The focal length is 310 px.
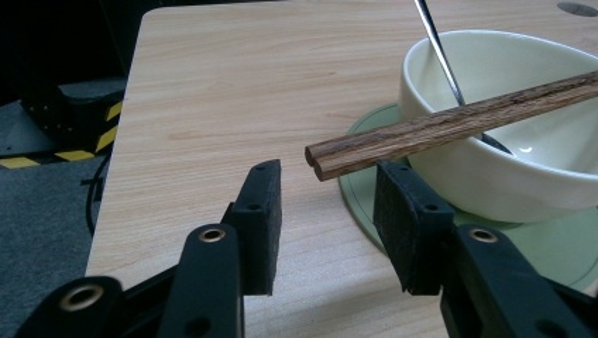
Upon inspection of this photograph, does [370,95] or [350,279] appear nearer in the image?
[350,279]

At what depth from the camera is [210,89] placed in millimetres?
256

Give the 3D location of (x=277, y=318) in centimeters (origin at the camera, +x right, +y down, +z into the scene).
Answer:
(-1.0, 6.8, 13.9)

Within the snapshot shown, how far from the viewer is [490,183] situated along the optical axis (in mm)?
129

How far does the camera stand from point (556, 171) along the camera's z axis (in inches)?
4.38

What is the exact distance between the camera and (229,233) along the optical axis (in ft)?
0.236

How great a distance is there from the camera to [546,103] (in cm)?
13.9

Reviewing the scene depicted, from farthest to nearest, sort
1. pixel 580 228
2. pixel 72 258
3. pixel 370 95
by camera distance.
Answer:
pixel 72 258
pixel 370 95
pixel 580 228

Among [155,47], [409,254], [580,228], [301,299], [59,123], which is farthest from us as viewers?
[59,123]

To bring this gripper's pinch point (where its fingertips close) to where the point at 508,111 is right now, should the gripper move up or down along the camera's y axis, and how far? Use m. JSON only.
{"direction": "up", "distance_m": 0.030}

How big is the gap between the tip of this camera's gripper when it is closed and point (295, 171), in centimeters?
8.7

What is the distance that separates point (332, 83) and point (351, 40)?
0.089m

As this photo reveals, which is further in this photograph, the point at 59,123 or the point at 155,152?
the point at 59,123

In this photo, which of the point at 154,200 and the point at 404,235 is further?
the point at 154,200

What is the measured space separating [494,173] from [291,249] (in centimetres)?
10.1

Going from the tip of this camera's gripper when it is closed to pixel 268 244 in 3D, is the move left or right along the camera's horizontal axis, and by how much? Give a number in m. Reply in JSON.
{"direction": "left", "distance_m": 0.017}

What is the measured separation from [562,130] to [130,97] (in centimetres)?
30.2

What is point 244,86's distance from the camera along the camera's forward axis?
26.0 cm

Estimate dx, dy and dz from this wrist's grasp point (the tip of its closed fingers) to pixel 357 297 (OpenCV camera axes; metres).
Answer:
(0.018, 0.054, 0.033)

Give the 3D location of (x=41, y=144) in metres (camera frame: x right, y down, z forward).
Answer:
(-0.913, -0.089, 1.075)

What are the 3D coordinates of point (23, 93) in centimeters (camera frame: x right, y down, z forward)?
(-92.5, -25.4, 101.8)

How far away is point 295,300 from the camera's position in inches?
5.72

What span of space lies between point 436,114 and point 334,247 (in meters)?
0.086

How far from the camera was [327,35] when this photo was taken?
0.327 metres

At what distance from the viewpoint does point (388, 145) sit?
10.1 cm

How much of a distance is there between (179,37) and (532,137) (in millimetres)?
319

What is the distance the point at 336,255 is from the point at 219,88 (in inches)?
6.82
